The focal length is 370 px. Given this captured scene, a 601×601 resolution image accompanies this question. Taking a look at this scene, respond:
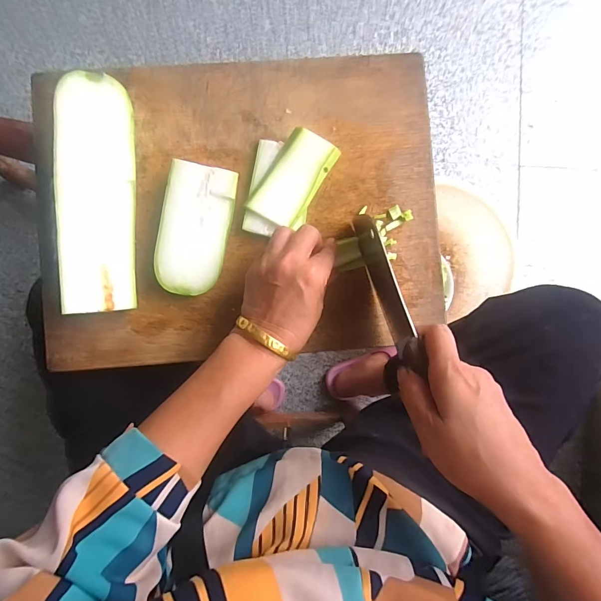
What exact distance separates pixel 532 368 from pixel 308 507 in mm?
275

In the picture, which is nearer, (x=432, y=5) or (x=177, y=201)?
(x=177, y=201)

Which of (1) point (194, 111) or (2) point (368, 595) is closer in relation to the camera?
(2) point (368, 595)

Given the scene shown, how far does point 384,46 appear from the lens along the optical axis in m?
0.80

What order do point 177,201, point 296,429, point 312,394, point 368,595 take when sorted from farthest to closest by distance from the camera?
1. point 312,394
2. point 296,429
3. point 177,201
4. point 368,595

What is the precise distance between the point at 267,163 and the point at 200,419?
0.25 metres

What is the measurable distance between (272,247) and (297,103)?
6.70 inches

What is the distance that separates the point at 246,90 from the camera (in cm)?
37.7

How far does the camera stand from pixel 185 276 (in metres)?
0.34

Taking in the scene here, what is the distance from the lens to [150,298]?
1.208ft

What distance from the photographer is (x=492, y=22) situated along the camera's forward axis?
31.51 inches

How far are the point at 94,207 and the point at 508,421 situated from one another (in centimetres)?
36.4

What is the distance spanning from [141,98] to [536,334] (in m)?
0.47

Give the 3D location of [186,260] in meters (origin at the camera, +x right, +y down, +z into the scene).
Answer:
(-0.105, -0.037, 0.342)

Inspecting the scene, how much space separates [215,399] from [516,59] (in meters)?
0.95

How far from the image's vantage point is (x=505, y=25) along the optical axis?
2.626ft

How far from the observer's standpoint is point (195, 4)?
798 mm

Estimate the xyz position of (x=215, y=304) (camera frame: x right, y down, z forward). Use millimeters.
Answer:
(-85, 4, 368)

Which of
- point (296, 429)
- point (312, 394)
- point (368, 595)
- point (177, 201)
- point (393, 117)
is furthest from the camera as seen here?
point (312, 394)

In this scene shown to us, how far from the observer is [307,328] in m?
0.30

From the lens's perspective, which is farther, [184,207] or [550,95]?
[550,95]

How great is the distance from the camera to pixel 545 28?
800 millimetres

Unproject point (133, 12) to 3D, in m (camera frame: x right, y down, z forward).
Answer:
(-0.360, -0.621, 0.797)
